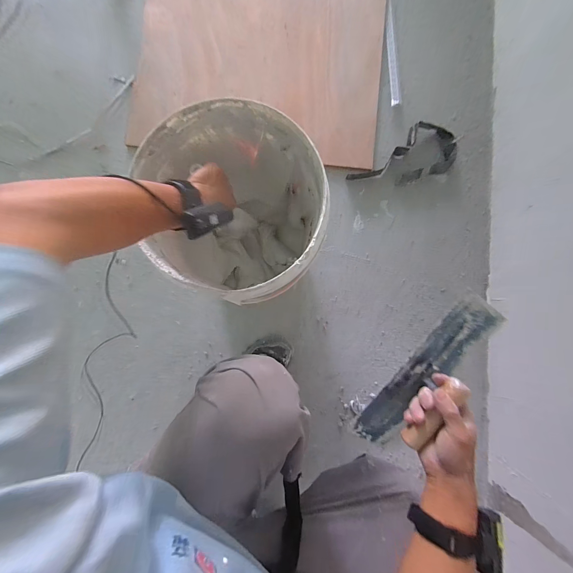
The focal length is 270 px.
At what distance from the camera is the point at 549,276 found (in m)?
0.595

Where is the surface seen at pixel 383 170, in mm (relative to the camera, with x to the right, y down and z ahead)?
(277, -332, 784)

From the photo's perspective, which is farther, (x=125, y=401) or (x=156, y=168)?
(x=125, y=401)

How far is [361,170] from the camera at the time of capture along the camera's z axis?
76.4 centimetres

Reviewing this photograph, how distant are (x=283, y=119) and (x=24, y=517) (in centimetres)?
47.6

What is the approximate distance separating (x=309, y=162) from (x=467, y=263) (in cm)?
59.8

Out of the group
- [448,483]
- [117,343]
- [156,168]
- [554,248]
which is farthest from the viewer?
[117,343]

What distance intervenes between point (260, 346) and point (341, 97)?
747mm

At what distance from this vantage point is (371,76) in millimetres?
784

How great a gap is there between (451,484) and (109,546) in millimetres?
390

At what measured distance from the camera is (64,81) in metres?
0.826

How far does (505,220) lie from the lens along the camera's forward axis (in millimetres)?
734

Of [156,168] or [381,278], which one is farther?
[381,278]

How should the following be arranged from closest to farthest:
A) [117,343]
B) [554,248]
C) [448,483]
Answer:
[448,483]
[554,248]
[117,343]

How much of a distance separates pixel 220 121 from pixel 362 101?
1.744 feet

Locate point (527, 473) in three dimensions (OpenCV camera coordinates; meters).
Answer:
(0.524, 0.405, 0.594)

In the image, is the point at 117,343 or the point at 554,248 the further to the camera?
the point at 117,343

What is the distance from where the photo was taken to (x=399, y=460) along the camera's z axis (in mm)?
721

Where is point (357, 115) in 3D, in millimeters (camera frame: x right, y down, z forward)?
(205, -489, 785)

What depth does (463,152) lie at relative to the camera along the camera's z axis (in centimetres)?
80.6

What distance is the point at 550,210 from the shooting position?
1.991 ft

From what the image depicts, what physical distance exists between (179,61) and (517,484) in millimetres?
1389

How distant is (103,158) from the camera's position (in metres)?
0.783
